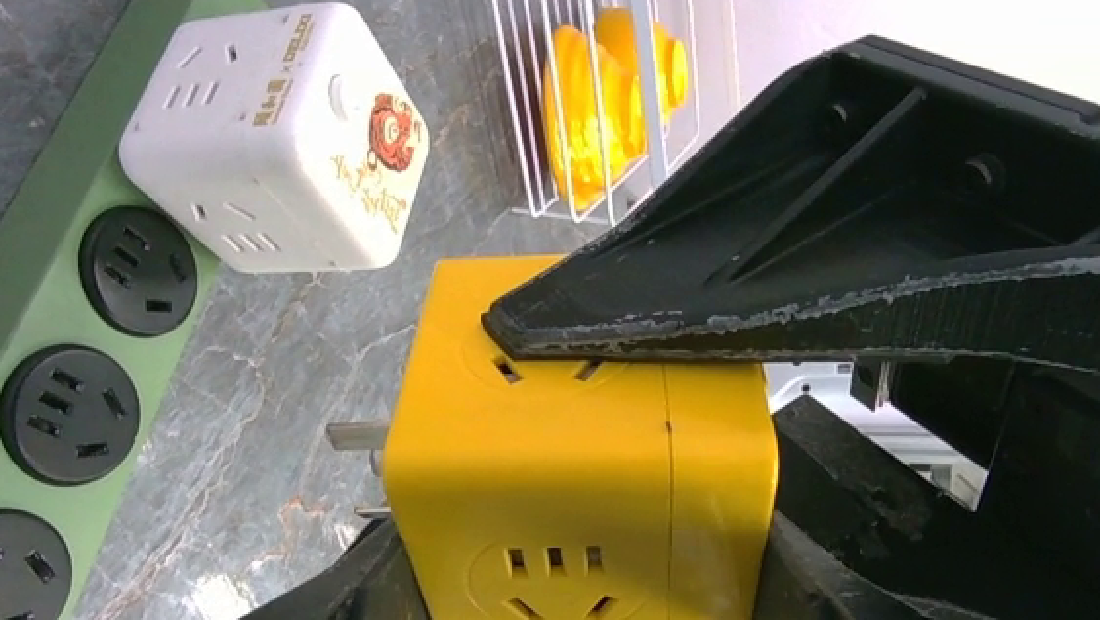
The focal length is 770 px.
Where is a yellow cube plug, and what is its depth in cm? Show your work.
Pixel: (571, 427)
Edges: (385, 462), (776, 456)
Apparent span = √((776 - 385)² + (462 - 456)²) = 391 px
Actual span ≈ 5.8 cm
Distance = focal length × actual span / apparent span = 770 × 5.8 / 391 = 11.4 cm
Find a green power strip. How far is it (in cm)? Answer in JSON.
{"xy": [55, 356], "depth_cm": 19.1}
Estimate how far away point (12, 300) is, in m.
0.190
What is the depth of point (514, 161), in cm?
51.5
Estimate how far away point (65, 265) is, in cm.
19.6
